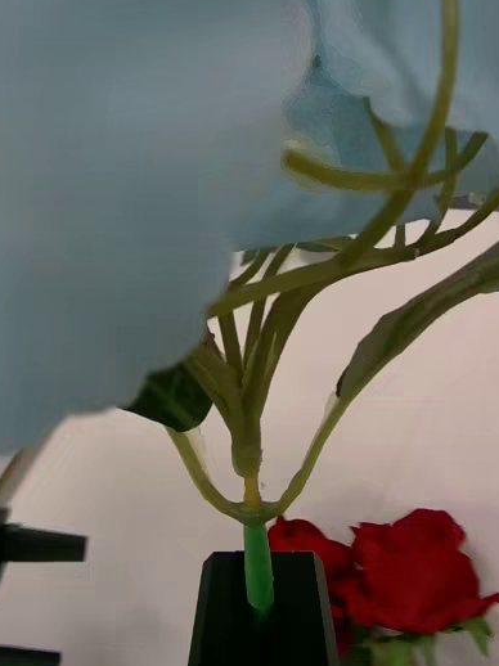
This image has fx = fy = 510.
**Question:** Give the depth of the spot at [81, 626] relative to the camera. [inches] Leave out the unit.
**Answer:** 18.0

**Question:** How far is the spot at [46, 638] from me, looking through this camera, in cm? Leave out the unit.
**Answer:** 47.2

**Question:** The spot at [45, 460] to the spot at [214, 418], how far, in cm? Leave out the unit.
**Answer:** 24.4

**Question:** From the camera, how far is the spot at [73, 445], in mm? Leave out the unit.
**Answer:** 585

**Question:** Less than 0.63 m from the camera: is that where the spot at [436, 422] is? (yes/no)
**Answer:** Yes.

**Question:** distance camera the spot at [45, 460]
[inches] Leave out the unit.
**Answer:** 23.6

